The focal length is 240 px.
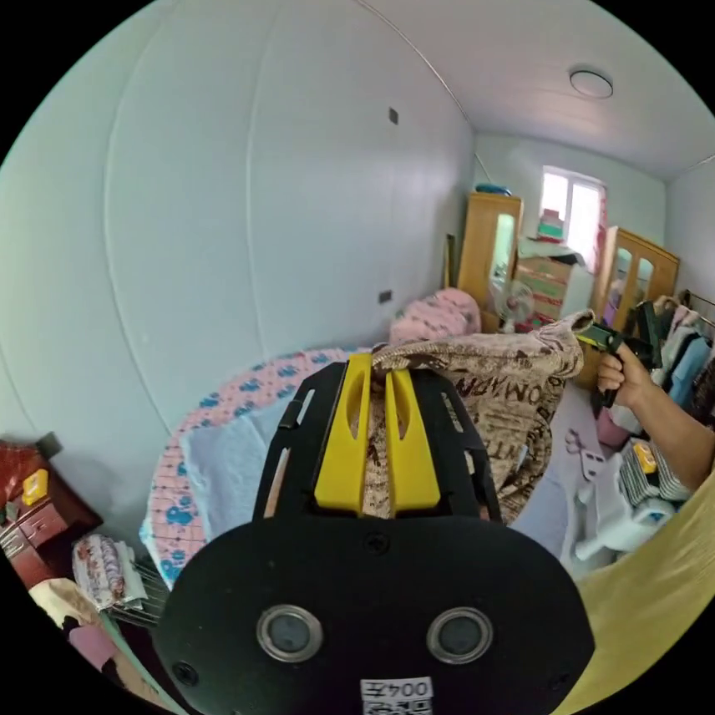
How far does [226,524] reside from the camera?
0.552m

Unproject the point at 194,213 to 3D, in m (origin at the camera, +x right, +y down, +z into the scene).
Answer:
(-0.737, -0.633, 0.790)

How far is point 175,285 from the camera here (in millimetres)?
858

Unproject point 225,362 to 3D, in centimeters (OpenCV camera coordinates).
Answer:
(-72.7, 2.9, 119.6)

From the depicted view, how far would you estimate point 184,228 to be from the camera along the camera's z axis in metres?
0.786

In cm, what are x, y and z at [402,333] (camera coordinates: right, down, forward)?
(42.3, -22.6, 220.0)

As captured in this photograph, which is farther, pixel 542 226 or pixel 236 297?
pixel 542 226

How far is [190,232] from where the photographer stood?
0.818 meters

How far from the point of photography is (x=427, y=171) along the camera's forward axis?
6.617 feet

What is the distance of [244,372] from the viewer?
1306mm

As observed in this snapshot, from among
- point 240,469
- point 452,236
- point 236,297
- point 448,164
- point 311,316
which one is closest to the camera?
point 240,469

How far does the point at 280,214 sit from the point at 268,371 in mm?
888

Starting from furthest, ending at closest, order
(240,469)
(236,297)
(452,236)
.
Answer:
(452,236), (236,297), (240,469)

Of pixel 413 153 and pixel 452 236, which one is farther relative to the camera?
pixel 452 236

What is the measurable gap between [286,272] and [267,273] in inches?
4.87

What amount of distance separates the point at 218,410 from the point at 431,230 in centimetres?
280.8

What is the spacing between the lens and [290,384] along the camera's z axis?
1.220m

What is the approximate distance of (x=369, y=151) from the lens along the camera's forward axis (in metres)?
1.374

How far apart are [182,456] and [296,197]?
1405 millimetres

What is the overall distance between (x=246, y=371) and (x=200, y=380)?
28.6 cm

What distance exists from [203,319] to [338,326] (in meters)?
1.021

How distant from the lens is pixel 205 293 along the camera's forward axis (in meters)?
0.990
